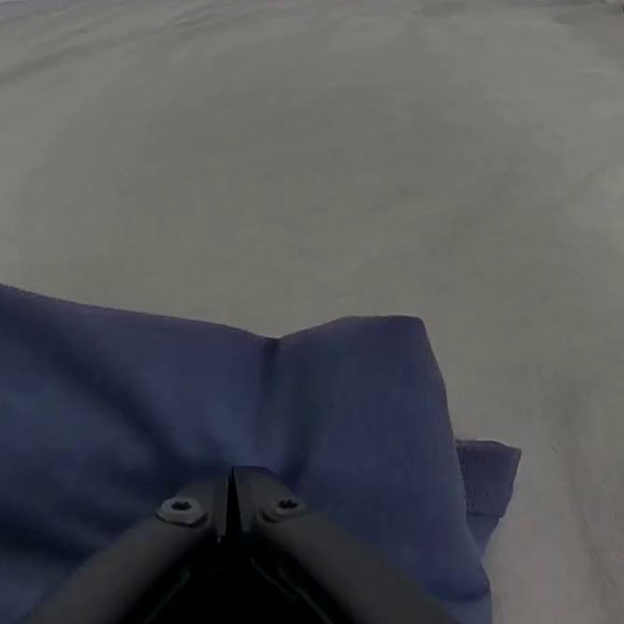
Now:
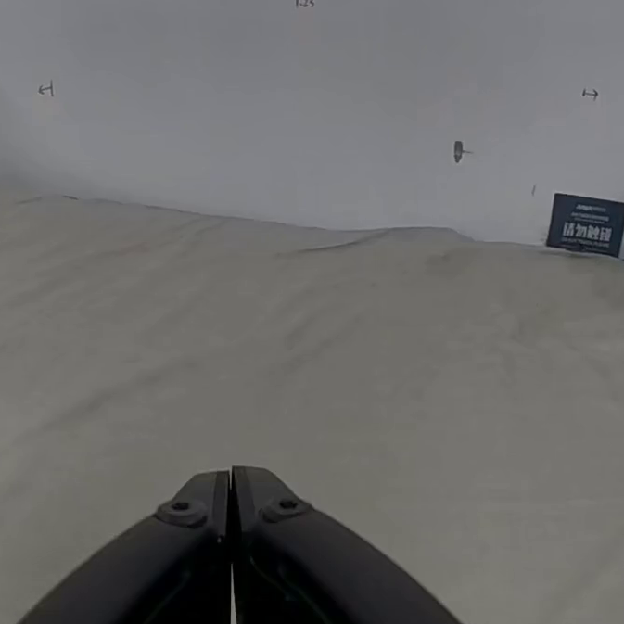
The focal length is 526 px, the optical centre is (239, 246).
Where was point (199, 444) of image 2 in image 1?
[80, 86]
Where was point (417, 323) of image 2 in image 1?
[315, 9]
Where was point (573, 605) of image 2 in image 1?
[503, 156]
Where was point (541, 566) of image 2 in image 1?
[457, 127]
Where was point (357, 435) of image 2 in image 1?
[245, 61]
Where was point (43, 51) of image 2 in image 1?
out of view
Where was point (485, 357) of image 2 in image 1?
[386, 22]
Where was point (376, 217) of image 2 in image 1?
out of view
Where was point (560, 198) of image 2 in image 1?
out of view
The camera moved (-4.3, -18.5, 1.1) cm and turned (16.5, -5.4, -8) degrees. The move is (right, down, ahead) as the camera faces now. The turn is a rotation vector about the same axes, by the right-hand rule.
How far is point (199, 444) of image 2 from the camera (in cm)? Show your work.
In image 1: (80, 86)
Lens distortion: too large to triangulate
Estimated depth: about 41.4 cm
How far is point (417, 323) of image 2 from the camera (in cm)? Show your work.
In image 1: (315, 9)
Lens distortion: too large to triangulate
Estimated depth: about 63.1 cm
